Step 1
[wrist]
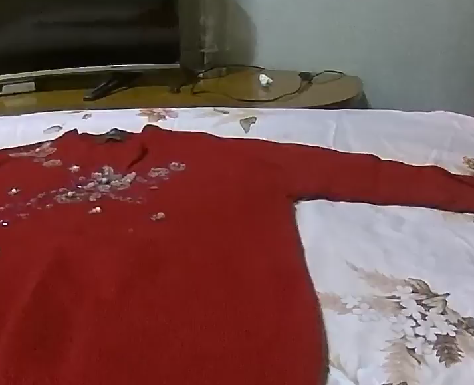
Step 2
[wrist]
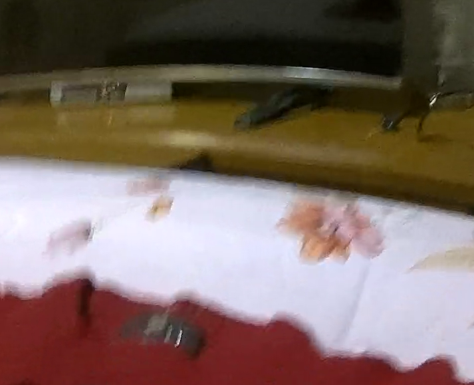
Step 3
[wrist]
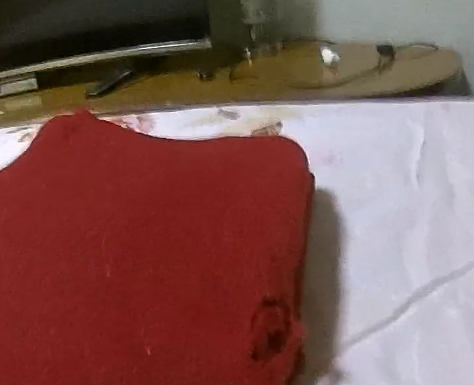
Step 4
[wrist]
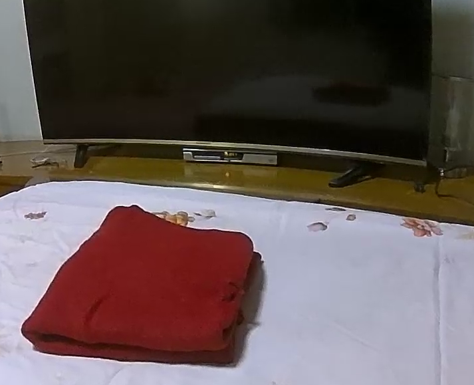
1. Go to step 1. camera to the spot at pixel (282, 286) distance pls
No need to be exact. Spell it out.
Fifteen inches.
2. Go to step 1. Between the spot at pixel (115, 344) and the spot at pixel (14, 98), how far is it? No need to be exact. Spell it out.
Forty-four inches.
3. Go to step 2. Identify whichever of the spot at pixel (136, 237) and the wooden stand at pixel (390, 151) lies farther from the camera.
The wooden stand at pixel (390, 151).
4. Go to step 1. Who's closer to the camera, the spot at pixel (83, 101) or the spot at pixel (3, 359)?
The spot at pixel (3, 359).
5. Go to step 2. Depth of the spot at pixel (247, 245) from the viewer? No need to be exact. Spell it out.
Twelve inches.
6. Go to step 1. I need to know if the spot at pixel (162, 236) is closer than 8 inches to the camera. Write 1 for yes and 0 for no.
0
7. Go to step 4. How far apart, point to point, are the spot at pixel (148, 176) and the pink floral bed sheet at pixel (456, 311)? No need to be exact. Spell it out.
Thirty-nine inches.
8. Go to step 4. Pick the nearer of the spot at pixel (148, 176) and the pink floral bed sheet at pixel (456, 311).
The pink floral bed sheet at pixel (456, 311).
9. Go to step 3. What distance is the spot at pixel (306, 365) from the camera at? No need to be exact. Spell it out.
Eight inches.
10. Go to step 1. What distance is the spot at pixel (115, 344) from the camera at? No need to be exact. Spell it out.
Thirteen inches.
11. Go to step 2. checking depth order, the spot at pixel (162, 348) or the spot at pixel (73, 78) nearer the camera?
The spot at pixel (162, 348).
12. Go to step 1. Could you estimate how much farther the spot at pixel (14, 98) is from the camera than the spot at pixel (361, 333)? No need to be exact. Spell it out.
Thirty-five inches.
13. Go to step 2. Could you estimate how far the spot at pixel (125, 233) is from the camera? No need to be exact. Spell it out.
Thirteen inches.
